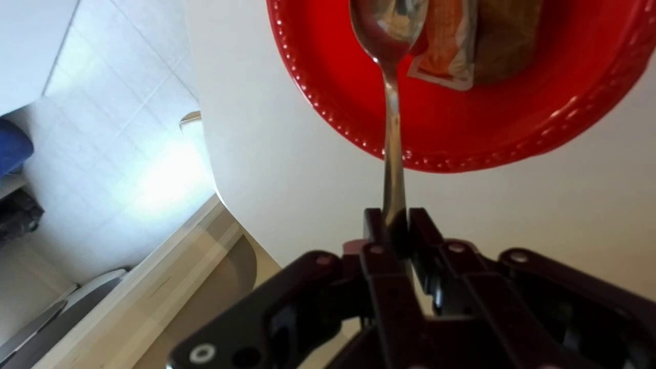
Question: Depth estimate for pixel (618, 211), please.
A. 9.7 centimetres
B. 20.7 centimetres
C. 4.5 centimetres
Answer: B

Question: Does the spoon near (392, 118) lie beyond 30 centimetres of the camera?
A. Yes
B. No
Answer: B

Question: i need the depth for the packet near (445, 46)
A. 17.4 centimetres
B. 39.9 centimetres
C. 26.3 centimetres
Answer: A

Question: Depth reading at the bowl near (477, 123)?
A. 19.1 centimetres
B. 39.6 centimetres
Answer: A

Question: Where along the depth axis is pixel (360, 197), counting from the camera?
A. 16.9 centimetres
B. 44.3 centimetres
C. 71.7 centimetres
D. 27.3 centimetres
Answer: D

